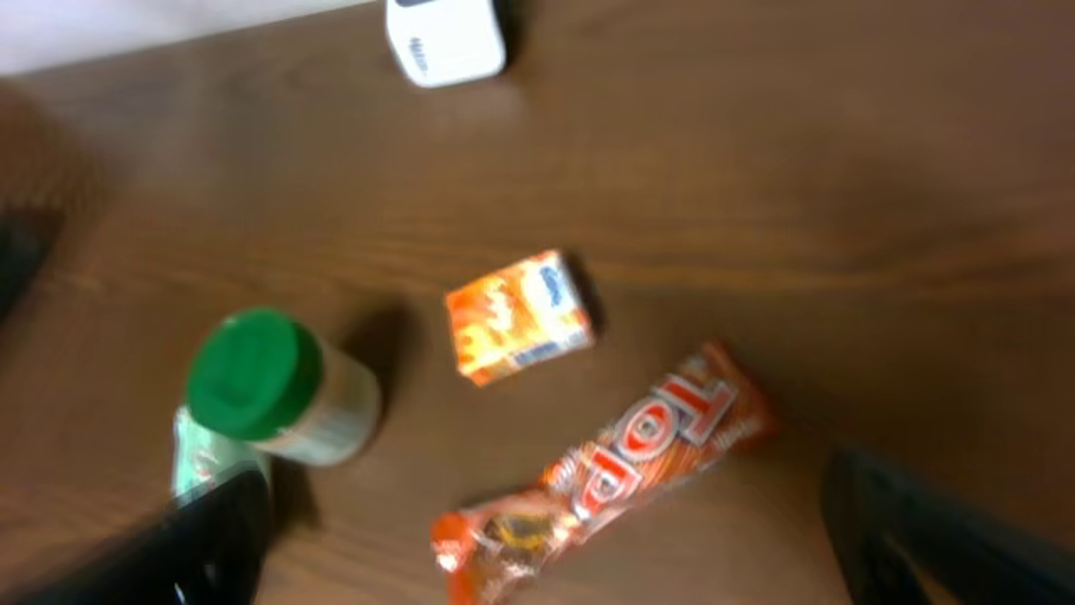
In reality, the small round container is 6 cm wide.
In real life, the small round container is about 10 cm long.
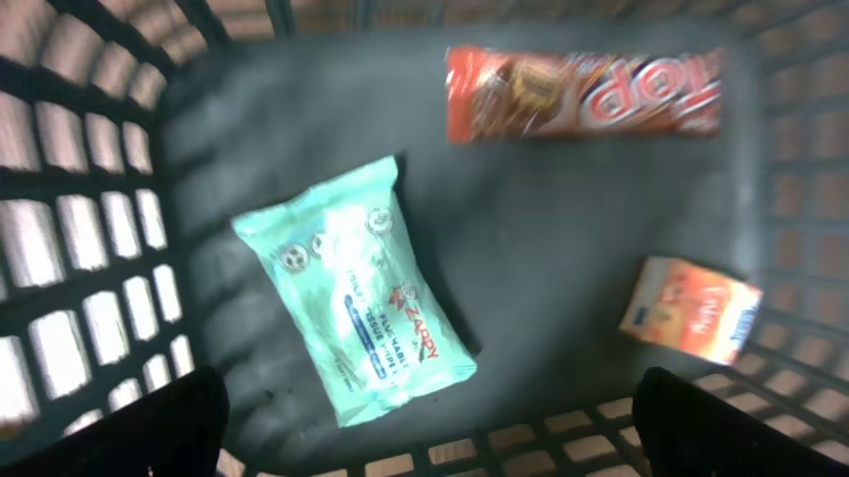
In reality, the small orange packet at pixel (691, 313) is 5 cm wide.
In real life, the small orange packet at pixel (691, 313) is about 7 cm long.
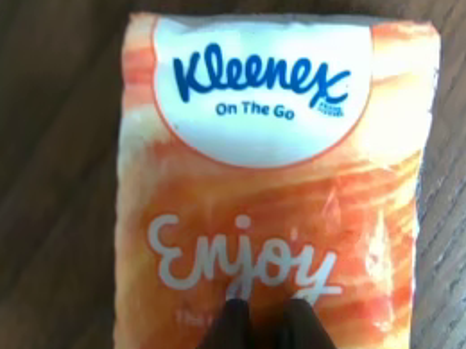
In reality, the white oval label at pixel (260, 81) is 2 cm wide.
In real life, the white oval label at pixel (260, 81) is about 3 cm long.
